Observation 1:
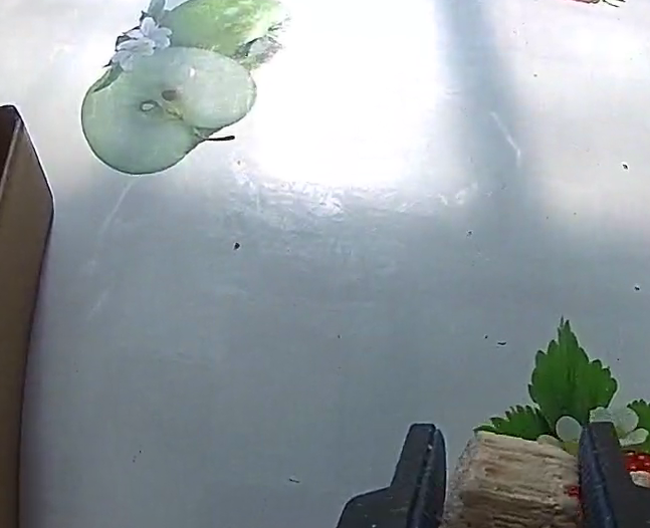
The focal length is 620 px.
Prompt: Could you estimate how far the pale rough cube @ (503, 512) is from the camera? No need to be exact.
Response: 11 cm

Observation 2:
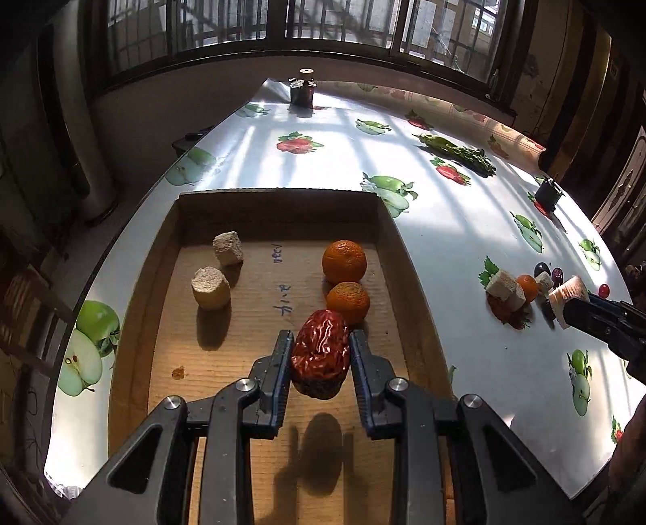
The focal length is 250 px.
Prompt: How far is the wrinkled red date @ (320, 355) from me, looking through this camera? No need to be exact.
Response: 10 cm

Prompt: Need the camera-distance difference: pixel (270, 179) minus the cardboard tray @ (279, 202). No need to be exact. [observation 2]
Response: 7 cm

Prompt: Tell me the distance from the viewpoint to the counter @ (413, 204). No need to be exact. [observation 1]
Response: 17 cm

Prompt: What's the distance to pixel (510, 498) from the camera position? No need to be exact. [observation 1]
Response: 11 cm

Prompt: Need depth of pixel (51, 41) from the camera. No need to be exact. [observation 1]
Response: 21 cm

